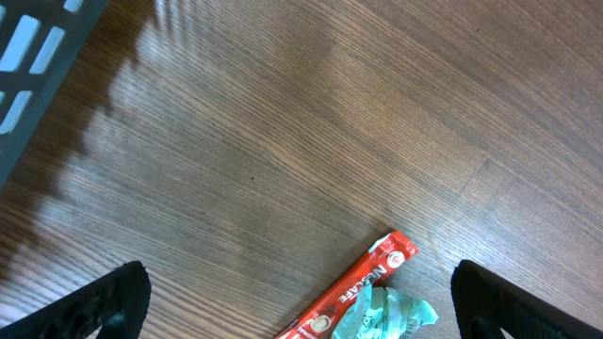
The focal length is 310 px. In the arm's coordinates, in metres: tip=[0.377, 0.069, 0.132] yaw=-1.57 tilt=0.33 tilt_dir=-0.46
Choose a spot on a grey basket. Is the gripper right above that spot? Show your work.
Grey basket: at (47, 26)
Going straight down, the gripper lands at: (273, 183)
Offset right in the image ≈ -0.109 m
Offset up in the image ≈ 0.091 m
Image right, in the arm's axes = (cos(yaw), sin(yaw)) = (cos(-1.57), sin(-1.57)) = (0.001, -1.000)
Image up, in the arm's axes = (-sin(yaw), cos(yaw)) = (1.000, 0.001)
Move = offset right * image right + offset up * image up = -0.109 * (0.001, -1.000) + 0.091 * (1.000, 0.001) = (0.091, 0.109) m
New position = tip + move = (0.377, 0.069) + (0.091, 0.109) = (0.468, 0.178) m
Distance to move = sqrt(0.091^2 + 0.109^2) = 0.142 m
Lined up (within 0.02 m)? 0.142 >= 0.02, so no
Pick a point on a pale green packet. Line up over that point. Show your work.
Pale green packet: at (386, 314)
Going straight down, the gripper lands at: (273, 183)
Offset right in the image ≈ 0.080 m
Offset up in the image ≈ -0.093 m
Image right, in the arm's axes = (cos(yaw), sin(yaw)) = (cos(-1.57), sin(-1.57)) = (0.001, -1.000)
Image up, in the arm's axes = (-sin(yaw), cos(yaw)) = (1.000, 0.001)
Move = offset right * image right + offset up * image up = 0.080 * (0.001, -1.000) + (-0.093) * (1.000, 0.001) = (-0.093, -0.080) m
New position = tip + move = (0.377, 0.069) + (-0.093, -0.080) = (0.284, -0.011) m
Distance to move = sqrt((-0.093)^2 + (-0.080)^2) = 0.123 m
Already lined up (within 0.02 m)? 0.123 >= 0.02, so no
